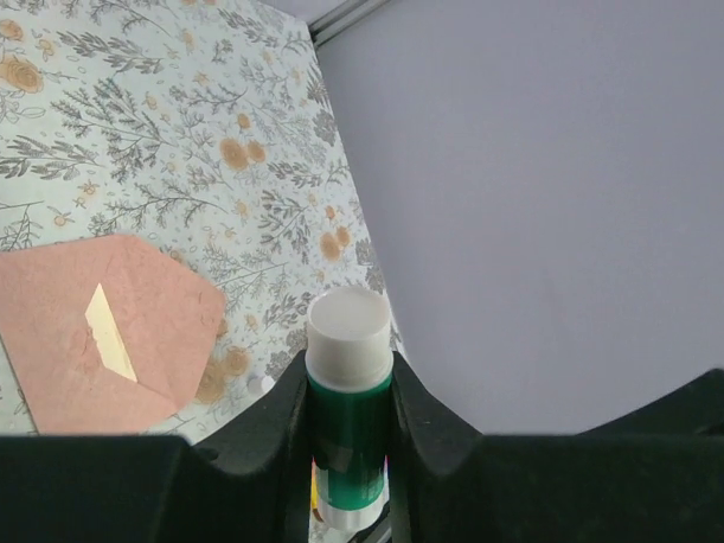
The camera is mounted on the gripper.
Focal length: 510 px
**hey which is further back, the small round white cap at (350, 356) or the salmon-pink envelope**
the salmon-pink envelope

